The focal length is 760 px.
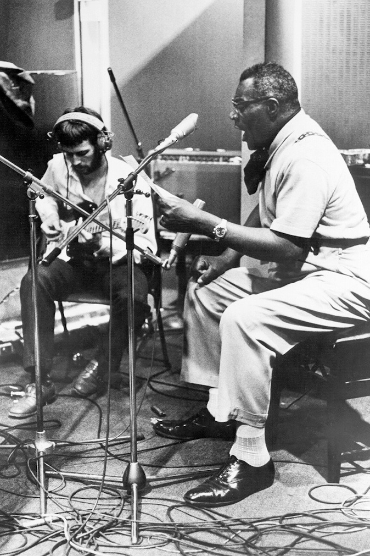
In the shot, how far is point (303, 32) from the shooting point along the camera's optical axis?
448 cm

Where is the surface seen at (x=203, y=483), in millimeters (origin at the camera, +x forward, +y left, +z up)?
(2812, -69, -764)

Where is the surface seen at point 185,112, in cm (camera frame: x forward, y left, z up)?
(548, 0, 119)

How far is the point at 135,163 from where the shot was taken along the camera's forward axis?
8.10ft

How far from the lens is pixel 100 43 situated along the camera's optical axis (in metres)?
5.34

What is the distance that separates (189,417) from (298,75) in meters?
2.23

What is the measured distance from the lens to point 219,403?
9.07 ft

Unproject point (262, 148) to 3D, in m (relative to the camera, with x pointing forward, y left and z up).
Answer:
(3.15, -0.32, 0.53)

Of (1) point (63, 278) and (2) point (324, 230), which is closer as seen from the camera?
(2) point (324, 230)

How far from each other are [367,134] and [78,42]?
211 centimetres

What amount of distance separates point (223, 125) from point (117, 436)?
2.72 meters

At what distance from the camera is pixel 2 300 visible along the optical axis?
4619mm

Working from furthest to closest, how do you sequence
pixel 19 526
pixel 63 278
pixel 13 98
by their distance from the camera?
1. pixel 13 98
2. pixel 63 278
3. pixel 19 526

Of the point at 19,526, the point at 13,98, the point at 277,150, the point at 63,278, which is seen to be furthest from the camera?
the point at 13,98

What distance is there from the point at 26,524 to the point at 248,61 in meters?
3.03

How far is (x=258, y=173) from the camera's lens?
3.20 metres

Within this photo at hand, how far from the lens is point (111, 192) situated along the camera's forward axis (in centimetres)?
401

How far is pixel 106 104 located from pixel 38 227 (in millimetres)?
1371

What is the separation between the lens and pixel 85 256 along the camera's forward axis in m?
3.96

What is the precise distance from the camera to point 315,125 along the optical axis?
10.0ft

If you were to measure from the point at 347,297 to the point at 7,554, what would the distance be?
1525mm

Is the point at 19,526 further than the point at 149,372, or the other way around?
the point at 149,372

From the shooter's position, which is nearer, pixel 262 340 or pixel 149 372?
pixel 262 340
